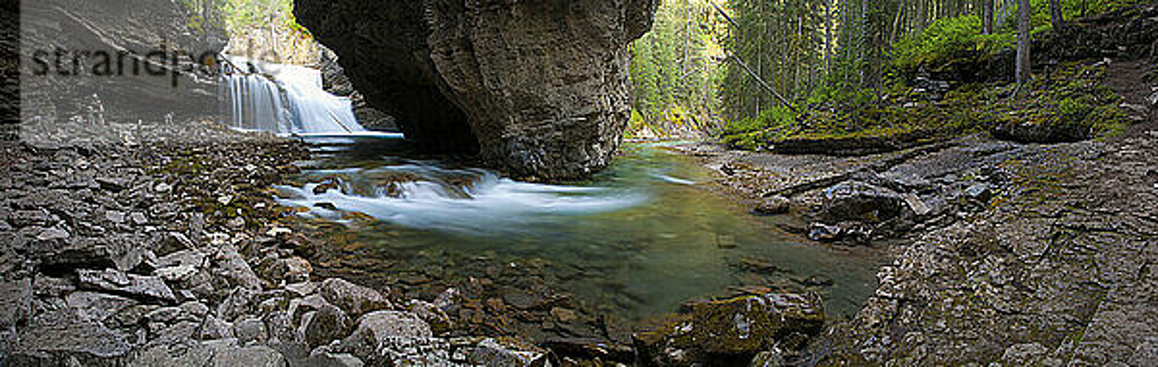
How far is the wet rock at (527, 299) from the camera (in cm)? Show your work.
Endpoints: (503, 297), (550, 304)
Actual size ~ 36.4 cm
Apparent size = sqrt((550 - 503)**2 + (304 - 297)**2) = 48 px
Focal length ~ 460 px
Depth = focal length * actual size / apparent size = 460 * 36.4 / 48 = 348.8 cm
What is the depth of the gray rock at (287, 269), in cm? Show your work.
Endpoints: (262, 271), (311, 267)
Actual size ~ 37.8 cm
Apparent size = sqrt((311 - 262)**2 + (271 - 267)**2) = 49 px
Depth = focal length * actual size / apparent size = 460 * 37.8 / 49 = 354.9 cm
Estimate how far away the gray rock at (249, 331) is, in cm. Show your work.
Endpoints: (233, 330), (268, 330)
Actual size ~ 16.7 cm
Apparent size = 268 - 233 = 35 px
Depth = focal length * actual size / apparent size = 460 * 16.7 / 35 = 219.5 cm
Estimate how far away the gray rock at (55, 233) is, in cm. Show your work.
Endpoints: (36, 235), (70, 234)
Actual size ~ 21.4 cm
Apparent size = sqrt((70 - 36)**2 + (235 - 234)**2) = 34 px
Depth = focal length * actual size / apparent size = 460 * 21.4 / 34 = 289.5 cm
